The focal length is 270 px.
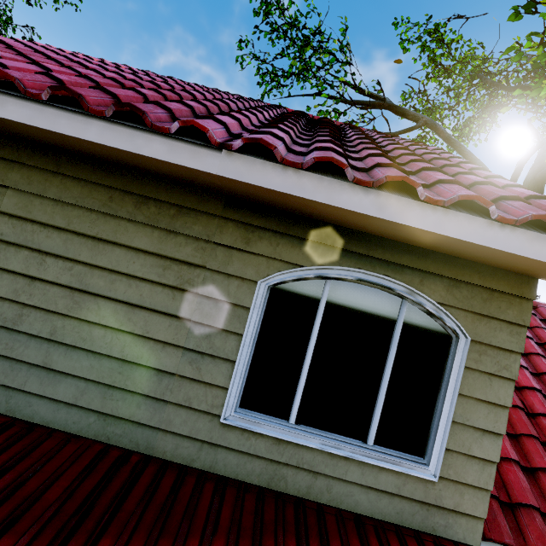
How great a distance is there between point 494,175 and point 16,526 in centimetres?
549

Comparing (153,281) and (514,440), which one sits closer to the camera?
(153,281)

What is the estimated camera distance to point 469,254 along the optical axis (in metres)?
2.37

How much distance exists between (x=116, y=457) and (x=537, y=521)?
4625 millimetres

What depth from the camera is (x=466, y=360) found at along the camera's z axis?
2484 mm

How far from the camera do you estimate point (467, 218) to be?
2.07 m

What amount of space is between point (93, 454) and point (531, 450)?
5.36m

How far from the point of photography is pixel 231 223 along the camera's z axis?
2.55m

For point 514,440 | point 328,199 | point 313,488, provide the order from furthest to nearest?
point 514,440 > point 313,488 > point 328,199

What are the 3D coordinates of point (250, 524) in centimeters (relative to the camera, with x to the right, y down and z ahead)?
(-17, 194, 211)

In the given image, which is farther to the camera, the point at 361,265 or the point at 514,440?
the point at 514,440

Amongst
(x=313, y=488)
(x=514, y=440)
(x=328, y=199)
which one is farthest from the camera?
(x=514, y=440)

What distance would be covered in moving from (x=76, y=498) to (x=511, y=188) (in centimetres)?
492

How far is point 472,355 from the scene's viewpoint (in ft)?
8.18

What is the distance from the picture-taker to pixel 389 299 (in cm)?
257

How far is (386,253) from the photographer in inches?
99.7

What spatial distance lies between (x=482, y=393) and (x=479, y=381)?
0.11 metres

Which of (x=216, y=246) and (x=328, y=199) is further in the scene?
(x=216, y=246)

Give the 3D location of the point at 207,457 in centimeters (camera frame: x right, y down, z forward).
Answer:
(-59, 166, 245)

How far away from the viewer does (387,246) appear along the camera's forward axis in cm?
254

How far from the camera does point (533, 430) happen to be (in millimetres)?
3971

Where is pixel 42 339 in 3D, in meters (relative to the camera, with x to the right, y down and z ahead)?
(-2.12, 0.61, 2.50)

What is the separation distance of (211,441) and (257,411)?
475mm
